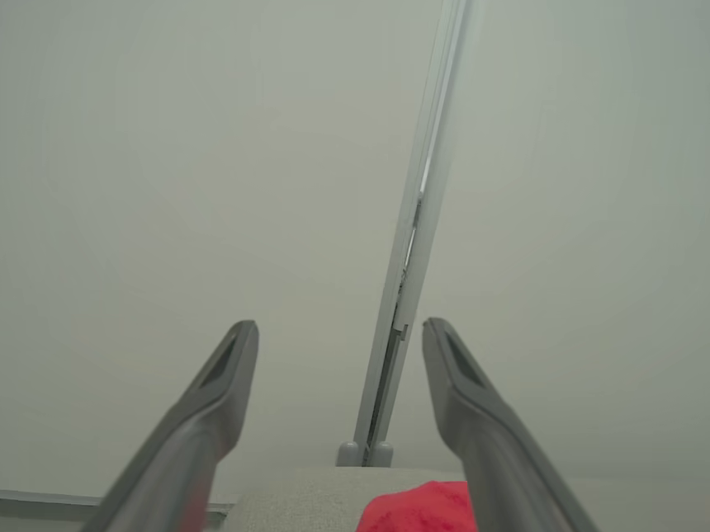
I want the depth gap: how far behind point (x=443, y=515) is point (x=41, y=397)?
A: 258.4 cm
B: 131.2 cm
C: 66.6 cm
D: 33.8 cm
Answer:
D
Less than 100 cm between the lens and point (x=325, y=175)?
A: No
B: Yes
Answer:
B
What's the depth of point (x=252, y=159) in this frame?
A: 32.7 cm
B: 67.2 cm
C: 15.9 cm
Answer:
B
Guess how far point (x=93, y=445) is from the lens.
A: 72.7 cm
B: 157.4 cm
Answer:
A
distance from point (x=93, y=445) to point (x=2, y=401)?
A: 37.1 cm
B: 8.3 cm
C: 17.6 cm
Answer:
C
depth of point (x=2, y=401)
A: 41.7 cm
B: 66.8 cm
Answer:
B
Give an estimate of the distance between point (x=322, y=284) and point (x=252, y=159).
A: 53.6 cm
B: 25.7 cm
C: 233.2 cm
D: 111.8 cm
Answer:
B
